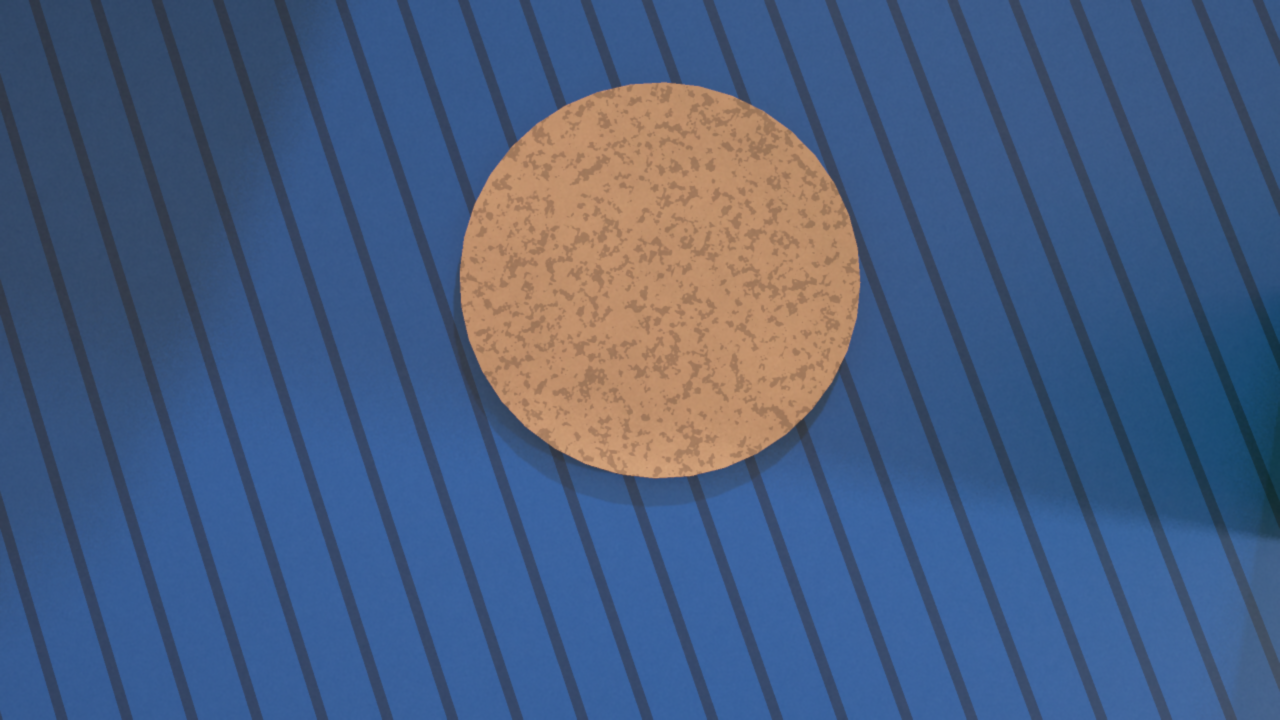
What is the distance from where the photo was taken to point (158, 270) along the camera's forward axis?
298mm

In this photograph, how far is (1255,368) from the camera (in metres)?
0.30

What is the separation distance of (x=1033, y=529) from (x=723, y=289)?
85mm

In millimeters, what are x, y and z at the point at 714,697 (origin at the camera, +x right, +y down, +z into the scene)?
(16, 72, 288)

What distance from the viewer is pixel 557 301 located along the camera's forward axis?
0.29 m

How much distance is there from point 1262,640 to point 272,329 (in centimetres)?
22.5

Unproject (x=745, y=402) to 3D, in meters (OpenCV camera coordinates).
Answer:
(0.023, 0.009, 0.291)

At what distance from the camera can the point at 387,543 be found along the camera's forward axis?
0.956ft

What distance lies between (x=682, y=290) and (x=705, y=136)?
0.04 m

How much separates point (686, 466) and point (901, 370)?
52 millimetres

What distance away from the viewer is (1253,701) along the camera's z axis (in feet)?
0.95

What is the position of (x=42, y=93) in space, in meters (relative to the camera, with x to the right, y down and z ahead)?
(-0.134, -0.060, 0.302)

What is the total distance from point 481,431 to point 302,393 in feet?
0.13

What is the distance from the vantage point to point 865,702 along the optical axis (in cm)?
28.8

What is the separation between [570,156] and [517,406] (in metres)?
0.06

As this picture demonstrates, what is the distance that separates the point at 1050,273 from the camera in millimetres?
299

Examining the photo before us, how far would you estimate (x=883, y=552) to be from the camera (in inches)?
11.48

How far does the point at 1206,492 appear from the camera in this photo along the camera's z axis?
293 millimetres
